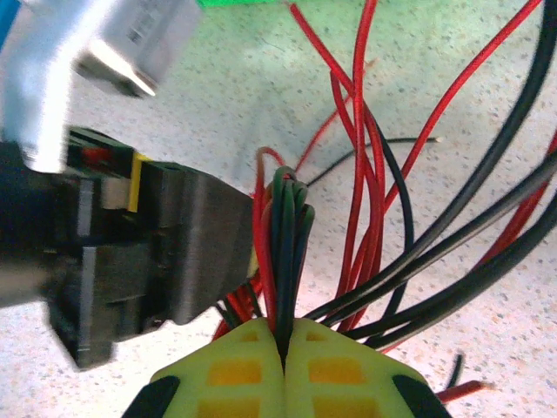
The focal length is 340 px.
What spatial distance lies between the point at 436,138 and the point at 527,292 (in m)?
0.102

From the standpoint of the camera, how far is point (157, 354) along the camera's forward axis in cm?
26.4

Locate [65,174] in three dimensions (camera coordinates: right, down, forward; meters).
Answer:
(-0.062, -0.011, 0.098)

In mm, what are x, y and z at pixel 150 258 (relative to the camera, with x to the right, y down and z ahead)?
(-42, 15, 110)

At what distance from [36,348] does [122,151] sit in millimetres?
305

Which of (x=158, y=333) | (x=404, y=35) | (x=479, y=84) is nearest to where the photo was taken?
(x=479, y=84)

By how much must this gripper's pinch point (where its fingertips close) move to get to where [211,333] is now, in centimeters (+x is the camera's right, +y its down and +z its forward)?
(-5.2, 5.5, 15.7)

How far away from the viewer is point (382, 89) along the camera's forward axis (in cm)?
23.5

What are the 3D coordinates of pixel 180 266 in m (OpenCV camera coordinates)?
(-0.035, 0.019, 0.120)

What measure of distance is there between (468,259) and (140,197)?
18.0 centimetres

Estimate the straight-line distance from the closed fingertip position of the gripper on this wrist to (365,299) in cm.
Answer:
2.9

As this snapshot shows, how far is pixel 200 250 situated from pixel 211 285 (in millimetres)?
18

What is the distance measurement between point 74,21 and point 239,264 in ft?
0.325

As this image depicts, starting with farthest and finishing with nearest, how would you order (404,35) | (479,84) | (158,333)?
(158,333), (404,35), (479,84)

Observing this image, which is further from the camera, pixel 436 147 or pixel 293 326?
pixel 436 147

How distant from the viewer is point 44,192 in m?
0.101

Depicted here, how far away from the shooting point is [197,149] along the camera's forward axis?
286 mm

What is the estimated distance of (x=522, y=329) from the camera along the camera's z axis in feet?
0.595

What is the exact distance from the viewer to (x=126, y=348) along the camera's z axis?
0.275 m

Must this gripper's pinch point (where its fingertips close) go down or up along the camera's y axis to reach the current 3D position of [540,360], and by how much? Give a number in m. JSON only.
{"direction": "down", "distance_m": 0.043}

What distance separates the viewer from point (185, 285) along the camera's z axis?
12.1 centimetres

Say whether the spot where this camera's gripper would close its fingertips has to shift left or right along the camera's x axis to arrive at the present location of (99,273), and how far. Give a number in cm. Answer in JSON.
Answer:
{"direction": "left", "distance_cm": 5.1}

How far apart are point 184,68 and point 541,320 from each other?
12.67 inches

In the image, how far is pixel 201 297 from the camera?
128 mm

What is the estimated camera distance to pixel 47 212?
0.101 meters

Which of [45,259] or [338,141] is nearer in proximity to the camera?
[45,259]

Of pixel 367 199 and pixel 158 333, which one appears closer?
pixel 367 199
